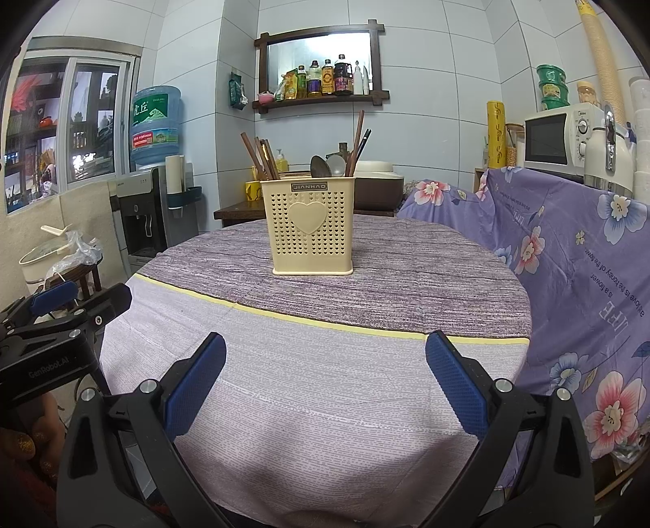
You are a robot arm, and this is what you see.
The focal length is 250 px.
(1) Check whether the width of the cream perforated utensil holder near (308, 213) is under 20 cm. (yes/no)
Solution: yes
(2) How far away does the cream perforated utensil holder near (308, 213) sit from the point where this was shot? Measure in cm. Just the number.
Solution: 36.3
